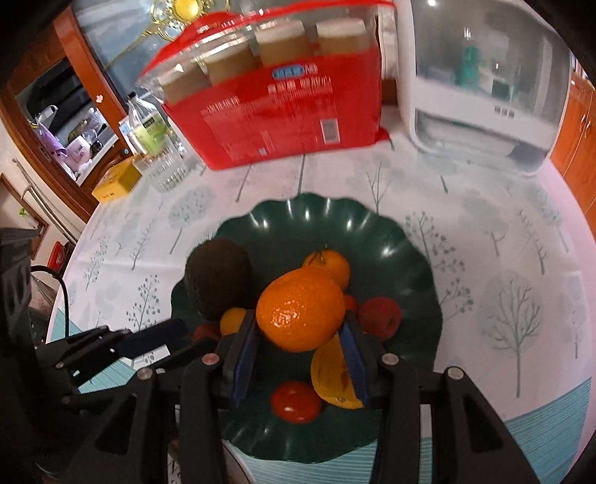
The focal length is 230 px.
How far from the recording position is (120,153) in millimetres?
1065

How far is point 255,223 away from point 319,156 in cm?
14.7

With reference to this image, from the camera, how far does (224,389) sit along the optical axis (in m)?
0.07

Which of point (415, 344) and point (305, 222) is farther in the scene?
point (305, 222)

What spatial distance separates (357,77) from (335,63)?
0.03 metres

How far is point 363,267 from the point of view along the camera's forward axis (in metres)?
0.19

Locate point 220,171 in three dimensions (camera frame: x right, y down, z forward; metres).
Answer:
(-0.129, -0.140, 0.341)

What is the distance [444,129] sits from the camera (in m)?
0.22

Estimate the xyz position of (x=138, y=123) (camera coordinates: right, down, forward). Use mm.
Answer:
(-354, -293, 345)

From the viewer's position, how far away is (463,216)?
20.3 cm

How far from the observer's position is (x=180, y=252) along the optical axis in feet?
0.88

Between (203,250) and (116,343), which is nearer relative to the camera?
(116,343)

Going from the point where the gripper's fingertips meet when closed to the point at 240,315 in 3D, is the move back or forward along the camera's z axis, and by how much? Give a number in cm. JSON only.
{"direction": "forward", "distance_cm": 4.3}

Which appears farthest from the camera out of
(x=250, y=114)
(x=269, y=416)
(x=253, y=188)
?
(x=253, y=188)

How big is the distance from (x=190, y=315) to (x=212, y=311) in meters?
0.04

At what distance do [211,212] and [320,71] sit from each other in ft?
0.74

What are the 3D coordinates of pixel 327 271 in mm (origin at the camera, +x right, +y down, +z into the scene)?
(22, 11, 170)

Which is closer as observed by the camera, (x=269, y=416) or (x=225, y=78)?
(x=269, y=416)

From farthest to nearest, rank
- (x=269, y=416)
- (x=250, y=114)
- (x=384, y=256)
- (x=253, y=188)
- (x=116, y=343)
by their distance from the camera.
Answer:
(x=253, y=188) > (x=250, y=114) > (x=384, y=256) > (x=269, y=416) > (x=116, y=343)

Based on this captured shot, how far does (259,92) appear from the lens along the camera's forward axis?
211mm

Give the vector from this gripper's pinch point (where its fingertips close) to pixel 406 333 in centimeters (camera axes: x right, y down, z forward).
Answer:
(7.9, 2.2, 2.1)

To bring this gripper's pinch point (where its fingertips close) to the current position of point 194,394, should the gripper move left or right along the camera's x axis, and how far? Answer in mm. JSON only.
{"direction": "left", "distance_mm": 35}

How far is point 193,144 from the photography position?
28.4cm

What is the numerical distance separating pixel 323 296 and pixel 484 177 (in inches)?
11.83

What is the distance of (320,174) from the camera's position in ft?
0.92

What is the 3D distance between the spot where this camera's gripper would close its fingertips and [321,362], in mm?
34

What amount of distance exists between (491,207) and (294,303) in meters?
0.27
